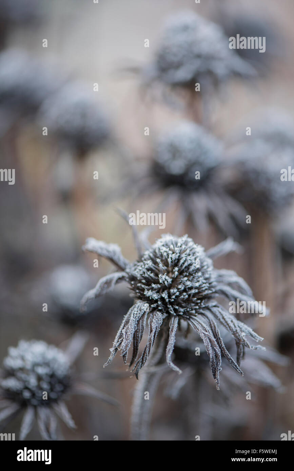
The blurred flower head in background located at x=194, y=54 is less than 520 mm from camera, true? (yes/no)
yes

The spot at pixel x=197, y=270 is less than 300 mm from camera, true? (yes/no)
yes

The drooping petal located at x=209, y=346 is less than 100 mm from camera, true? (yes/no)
no

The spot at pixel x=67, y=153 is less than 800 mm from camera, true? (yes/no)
yes

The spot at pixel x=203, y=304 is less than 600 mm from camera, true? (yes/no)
yes

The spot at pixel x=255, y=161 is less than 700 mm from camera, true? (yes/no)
yes

